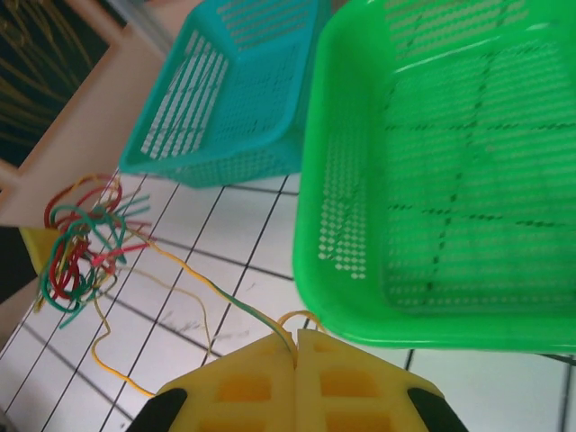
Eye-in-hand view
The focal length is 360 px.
The spot at (312, 280) has a depth from the camera of 25.3 centimetres.
The scene depth at the spot at (408, 250) is 32.5 centimetres.
The camera is separated from the spot at (88, 48) by 69.1 centimetres.
